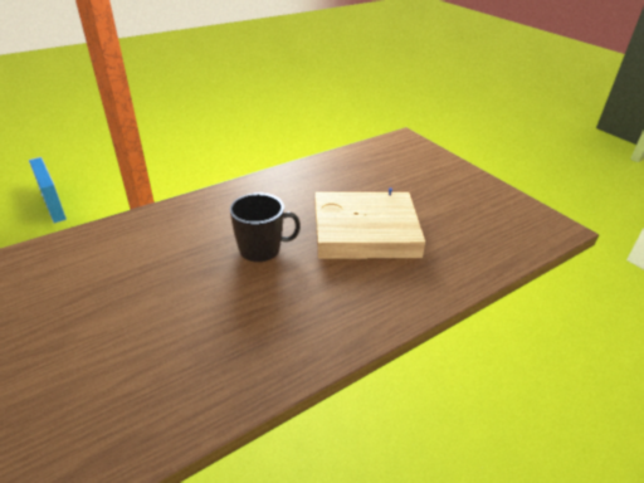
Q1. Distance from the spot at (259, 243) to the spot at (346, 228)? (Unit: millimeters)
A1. 162 millimetres

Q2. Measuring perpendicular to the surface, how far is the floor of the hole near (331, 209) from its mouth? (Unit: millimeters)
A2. 4 millimetres

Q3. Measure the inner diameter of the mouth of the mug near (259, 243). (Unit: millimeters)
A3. 85 millimetres

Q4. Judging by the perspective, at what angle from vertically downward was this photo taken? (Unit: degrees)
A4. 52 degrees

